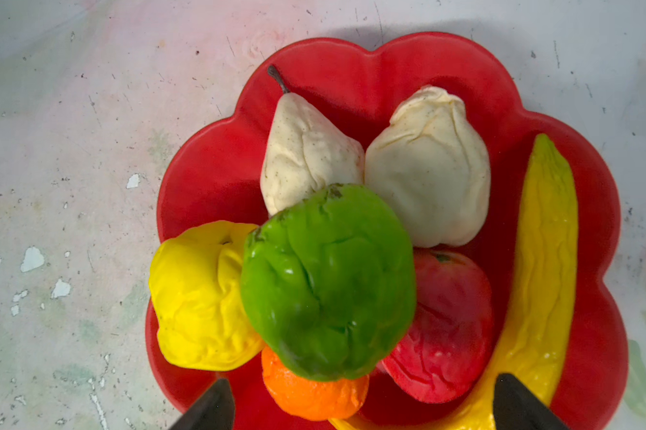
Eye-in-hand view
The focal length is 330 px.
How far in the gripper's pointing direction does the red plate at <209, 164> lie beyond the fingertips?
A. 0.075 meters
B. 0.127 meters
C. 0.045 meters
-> B
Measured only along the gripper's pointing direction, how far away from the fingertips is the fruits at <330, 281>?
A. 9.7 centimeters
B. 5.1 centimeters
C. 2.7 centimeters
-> C
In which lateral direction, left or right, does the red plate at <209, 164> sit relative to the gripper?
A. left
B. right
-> A
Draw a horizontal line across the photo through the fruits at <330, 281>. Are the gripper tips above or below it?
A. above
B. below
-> B
